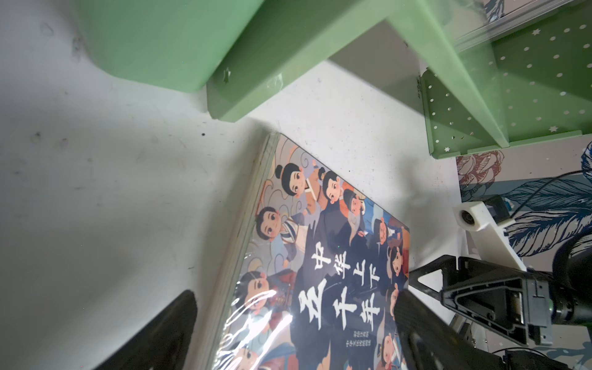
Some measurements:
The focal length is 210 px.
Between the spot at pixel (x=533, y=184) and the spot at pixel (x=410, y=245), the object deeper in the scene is the spot at pixel (x=533, y=184).
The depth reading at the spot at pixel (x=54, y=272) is 90 millimetres.
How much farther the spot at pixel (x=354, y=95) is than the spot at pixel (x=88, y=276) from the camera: 181 millimetres.
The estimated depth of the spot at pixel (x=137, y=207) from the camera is 112 millimetres.
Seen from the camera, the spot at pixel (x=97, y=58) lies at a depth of 95 millimetres.
